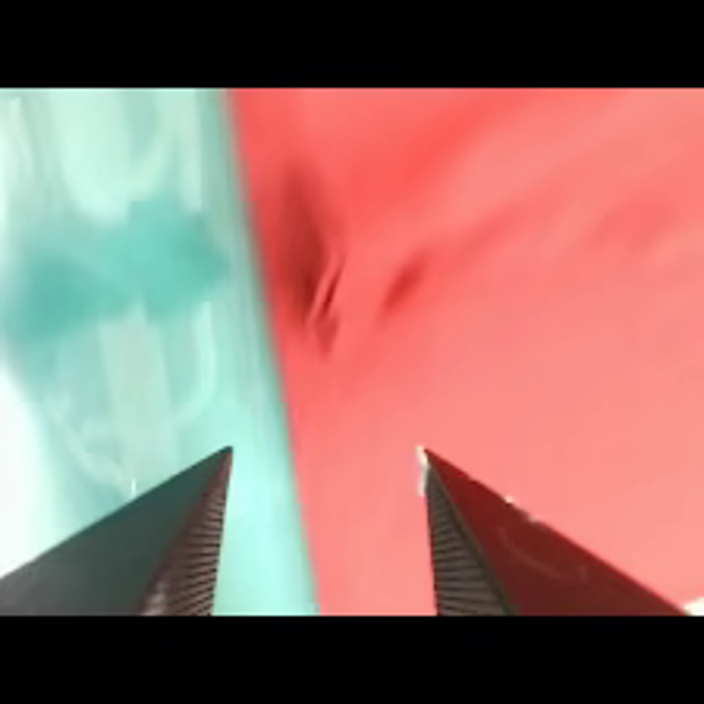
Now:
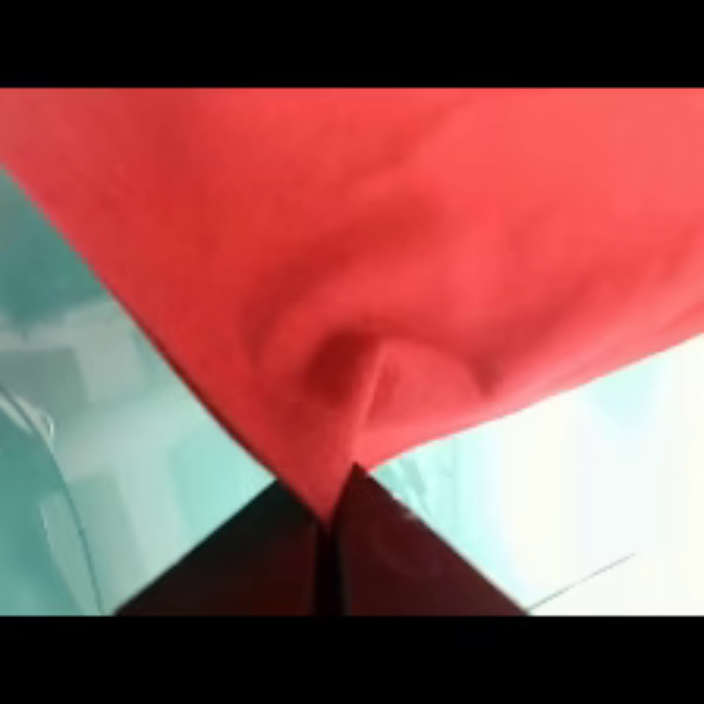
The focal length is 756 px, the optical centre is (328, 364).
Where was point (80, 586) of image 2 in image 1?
out of view
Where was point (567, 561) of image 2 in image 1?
out of view
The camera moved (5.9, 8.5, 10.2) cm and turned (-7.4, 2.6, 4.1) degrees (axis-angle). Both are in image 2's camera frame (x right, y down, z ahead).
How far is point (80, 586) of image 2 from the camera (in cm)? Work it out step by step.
In image 1: out of view, so can't triangulate
Depth by eye ≈ 25.4 cm
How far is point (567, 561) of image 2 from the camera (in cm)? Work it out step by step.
In image 1: out of view, so can't triangulate
Depth by eye ≈ 36.7 cm
